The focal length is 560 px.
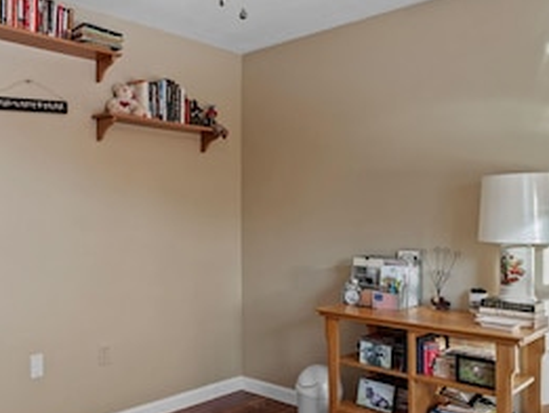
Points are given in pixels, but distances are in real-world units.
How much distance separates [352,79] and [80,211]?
1804 mm

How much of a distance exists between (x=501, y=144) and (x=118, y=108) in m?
1.97

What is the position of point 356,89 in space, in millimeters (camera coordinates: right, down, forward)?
(448, -700, 3535)

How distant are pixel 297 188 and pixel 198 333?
116 centimetres

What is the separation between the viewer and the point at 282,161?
152 inches

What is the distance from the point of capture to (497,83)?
10.0 feet

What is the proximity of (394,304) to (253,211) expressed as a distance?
1.31 m

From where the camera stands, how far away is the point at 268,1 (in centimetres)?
310

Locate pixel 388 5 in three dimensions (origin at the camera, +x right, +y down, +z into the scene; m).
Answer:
(0.58, -1.11, 3.30)

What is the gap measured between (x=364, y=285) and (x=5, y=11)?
2296mm

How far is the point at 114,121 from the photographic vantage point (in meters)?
3.02

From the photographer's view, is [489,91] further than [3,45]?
Yes

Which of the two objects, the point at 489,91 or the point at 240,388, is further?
the point at 240,388

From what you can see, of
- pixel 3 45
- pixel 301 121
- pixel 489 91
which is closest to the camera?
pixel 3 45

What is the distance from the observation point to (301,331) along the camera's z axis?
3744mm

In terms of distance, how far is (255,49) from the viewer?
3.95 metres

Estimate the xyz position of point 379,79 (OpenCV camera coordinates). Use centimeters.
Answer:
(56, -74, 345)

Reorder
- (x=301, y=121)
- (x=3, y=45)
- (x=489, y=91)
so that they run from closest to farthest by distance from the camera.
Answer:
(x=3, y=45) → (x=489, y=91) → (x=301, y=121)

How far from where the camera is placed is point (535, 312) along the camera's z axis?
106 inches

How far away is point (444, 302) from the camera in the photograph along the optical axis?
3135 millimetres

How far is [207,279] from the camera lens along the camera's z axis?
3.78m

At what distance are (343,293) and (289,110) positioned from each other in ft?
4.12

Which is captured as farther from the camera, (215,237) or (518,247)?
(215,237)
